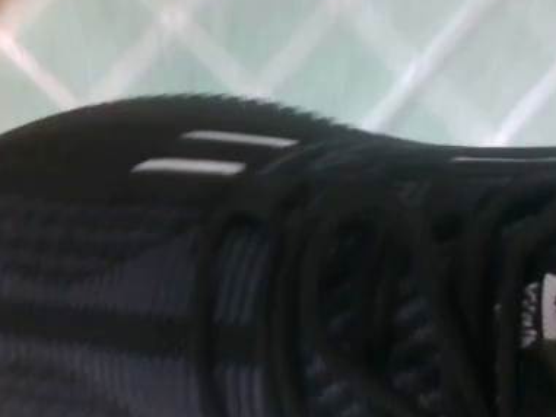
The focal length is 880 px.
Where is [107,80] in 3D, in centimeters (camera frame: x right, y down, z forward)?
(-6.2, -4.6, 31.9)

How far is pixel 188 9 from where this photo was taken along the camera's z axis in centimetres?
32.2

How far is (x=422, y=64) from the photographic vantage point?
330mm

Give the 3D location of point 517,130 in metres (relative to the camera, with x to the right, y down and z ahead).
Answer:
(0.090, -0.029, 0.333)

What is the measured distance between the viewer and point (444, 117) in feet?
1.08

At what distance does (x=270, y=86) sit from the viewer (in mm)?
324

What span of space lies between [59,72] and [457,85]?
0.480 feet

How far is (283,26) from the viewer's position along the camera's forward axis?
0.33 metres

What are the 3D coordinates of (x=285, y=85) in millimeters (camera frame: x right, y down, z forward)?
(3, -45, 325)

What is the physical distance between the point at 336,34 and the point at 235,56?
3.8 cm

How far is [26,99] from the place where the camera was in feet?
1.03

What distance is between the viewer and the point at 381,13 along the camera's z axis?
329mm

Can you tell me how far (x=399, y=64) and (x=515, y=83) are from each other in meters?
0.04

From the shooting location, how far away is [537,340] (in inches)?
4.30

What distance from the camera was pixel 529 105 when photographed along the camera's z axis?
334 mm
